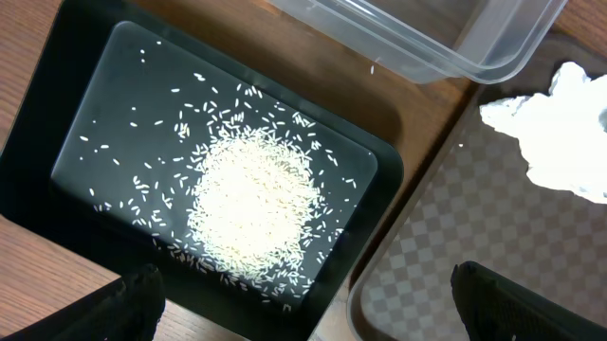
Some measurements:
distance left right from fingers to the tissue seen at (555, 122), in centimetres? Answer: 20.1 cm to the right.
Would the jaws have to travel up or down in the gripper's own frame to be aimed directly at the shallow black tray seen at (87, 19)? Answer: Up.
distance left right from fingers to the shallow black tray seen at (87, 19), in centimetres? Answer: 16.3 cm to the left.
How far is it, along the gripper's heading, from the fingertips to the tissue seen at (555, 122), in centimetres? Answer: 16.7 cm.
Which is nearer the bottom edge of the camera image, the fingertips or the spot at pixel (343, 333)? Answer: The spot at pixel (343, 333).
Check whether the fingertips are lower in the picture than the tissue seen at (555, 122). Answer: Yes.
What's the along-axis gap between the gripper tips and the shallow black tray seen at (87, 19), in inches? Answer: 7.2 in.
